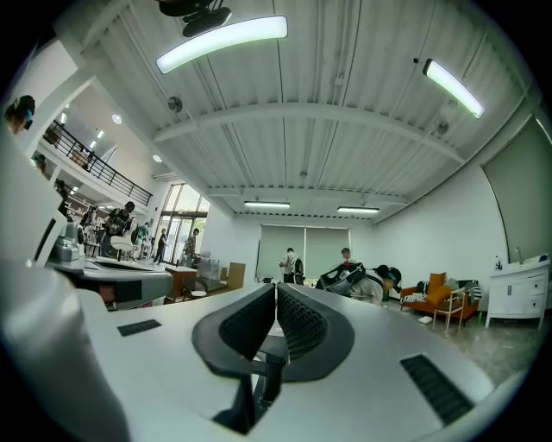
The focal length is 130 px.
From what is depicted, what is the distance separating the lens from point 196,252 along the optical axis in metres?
4.789

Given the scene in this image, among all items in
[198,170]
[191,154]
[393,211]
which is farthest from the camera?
[393,211]

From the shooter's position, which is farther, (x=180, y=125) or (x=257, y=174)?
(x=257, y=174)

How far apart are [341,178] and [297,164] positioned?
1.016m

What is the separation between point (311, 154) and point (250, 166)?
1.210 metres

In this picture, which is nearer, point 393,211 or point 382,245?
point 393,211

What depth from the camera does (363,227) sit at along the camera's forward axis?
14.730ft

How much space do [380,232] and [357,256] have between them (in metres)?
1.224

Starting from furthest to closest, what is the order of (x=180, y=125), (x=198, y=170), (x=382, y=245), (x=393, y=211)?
1. (x=382, y=245)
2. (x=393, y=211)
3. (x=198, y=170)
4. (x=180, y=125)

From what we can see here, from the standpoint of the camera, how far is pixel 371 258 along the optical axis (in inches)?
163.83

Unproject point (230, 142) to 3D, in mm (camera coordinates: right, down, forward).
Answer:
(-742, -1279, 1920)

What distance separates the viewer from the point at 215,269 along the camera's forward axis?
13.959 ft

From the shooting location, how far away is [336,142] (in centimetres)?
171.8

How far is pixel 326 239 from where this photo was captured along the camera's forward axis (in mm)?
4693

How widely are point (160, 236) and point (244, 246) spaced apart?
368.4 cm

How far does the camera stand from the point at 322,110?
115.3 cm

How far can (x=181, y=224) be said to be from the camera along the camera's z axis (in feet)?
17.588

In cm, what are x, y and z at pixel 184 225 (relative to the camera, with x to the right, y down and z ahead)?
(-423.4, 27.7, 532.4)

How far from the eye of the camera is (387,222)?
3603 mm

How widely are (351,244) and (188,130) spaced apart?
17.980ft

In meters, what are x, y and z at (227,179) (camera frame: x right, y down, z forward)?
(-1.157, -0.978, 2.951)

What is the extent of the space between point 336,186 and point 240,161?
2.236 m

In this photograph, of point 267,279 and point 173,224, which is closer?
point 267,279
